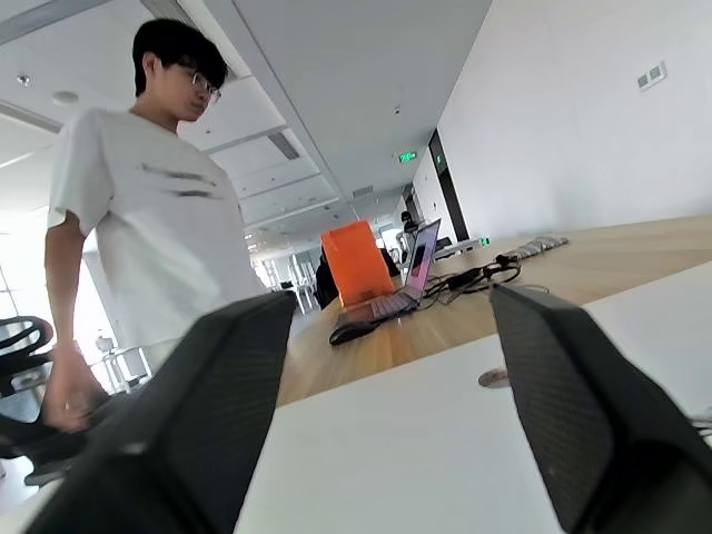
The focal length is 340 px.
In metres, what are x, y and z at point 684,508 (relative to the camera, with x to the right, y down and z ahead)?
(0.042, 0.029, 0.043)

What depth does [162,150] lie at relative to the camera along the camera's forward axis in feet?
2.874

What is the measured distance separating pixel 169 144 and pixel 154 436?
41.70 inches

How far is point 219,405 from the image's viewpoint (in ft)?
0.205

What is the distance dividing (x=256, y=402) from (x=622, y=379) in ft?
0.230

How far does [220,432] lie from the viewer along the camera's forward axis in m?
0.063

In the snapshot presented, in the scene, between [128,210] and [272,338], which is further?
[128,210]

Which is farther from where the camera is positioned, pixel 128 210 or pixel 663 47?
pixel 663 47

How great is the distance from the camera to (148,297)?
2.737ft

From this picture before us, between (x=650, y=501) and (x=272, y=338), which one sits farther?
(x=272, y=338)

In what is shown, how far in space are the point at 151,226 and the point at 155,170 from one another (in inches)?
5.74

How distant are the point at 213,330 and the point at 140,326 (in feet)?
3.081

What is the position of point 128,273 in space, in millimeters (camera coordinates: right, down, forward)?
(-588, -31, 826)

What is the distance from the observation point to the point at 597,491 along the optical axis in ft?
0.178

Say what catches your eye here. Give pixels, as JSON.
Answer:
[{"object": "laptop", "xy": [392, 299]}, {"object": "orange box", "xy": [359, 261]}, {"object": "wooden table", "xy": [623, 250]}]

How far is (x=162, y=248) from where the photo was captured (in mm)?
836

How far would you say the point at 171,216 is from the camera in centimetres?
85.3

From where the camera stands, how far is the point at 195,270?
0.866 m
